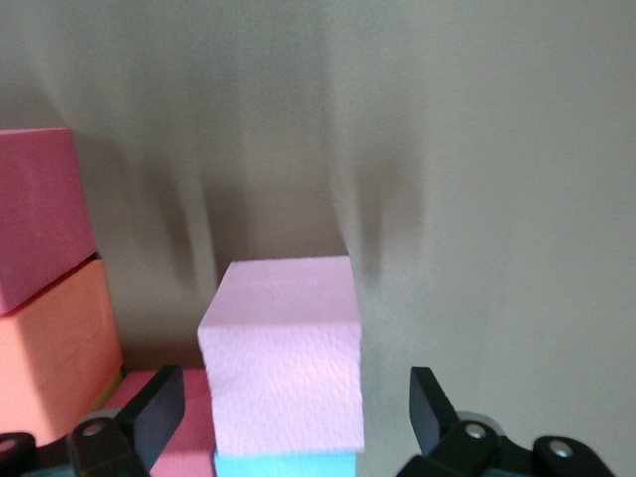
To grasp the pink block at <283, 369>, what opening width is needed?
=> I'd say 5.5 cm.
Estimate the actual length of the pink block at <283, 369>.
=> I'd put the pink block at <283, 369> at 8.2 cm.
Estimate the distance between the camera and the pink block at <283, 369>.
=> Somewhere near 13.9 cm.
